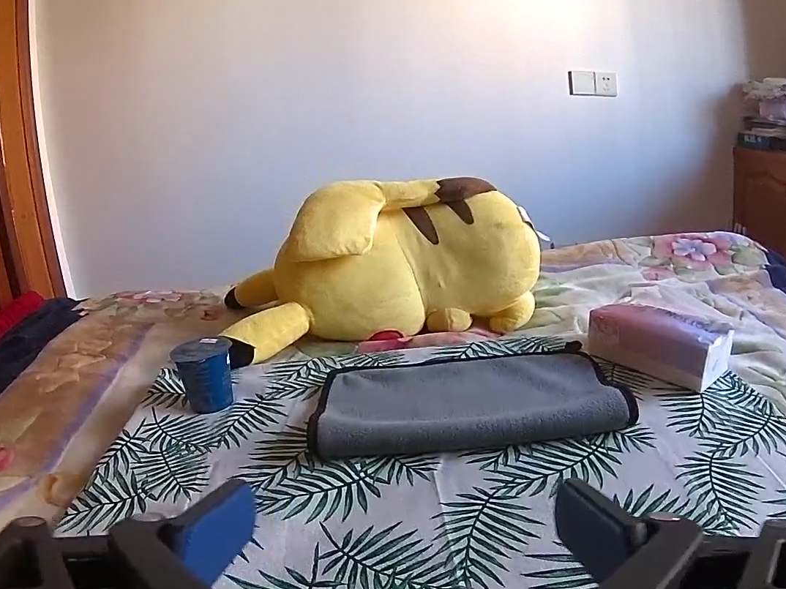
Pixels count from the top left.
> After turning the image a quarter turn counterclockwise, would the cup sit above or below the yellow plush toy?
below
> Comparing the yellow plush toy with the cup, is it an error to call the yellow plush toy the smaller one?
yes
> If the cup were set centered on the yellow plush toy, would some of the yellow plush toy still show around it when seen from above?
yes
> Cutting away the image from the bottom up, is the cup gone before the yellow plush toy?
yes
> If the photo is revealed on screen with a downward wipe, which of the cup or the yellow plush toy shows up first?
the yellow plush toy
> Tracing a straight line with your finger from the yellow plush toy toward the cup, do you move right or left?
left
